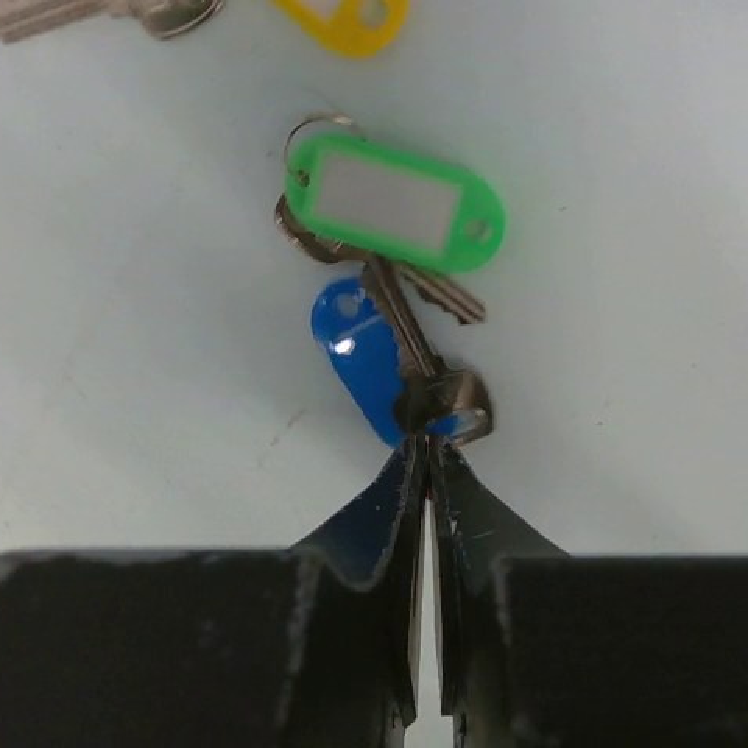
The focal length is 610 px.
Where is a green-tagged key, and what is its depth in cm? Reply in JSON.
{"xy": [413, 209], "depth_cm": 12.9}
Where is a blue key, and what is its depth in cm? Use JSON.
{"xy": [351, 328], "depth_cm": 14.3}
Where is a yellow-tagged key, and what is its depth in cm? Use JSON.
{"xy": [351, 27], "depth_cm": 11.8}
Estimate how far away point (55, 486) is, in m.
0.18
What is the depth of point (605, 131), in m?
0.12
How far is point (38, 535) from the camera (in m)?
0.19
